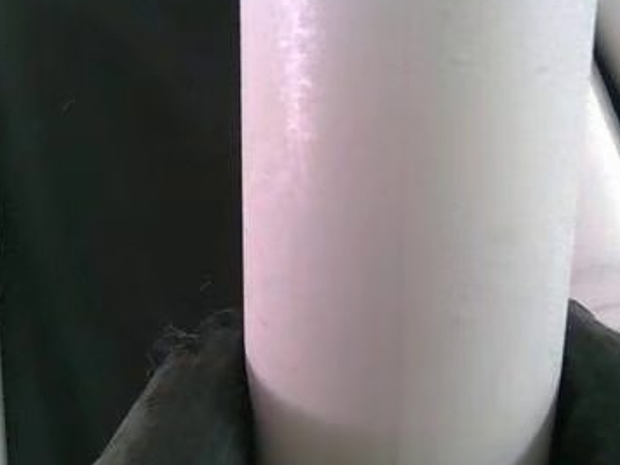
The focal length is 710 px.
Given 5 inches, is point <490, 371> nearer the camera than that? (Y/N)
Y
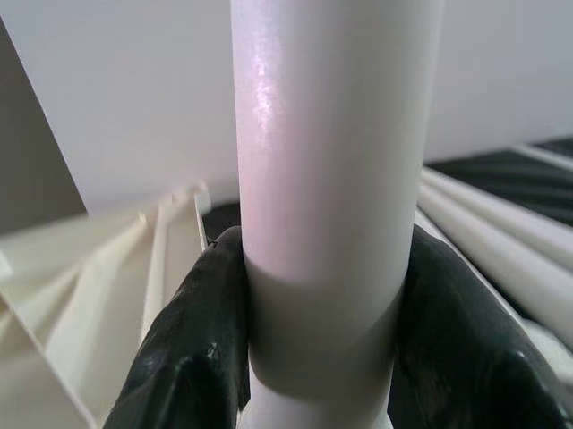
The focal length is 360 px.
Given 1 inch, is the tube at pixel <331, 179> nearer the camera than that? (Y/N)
N
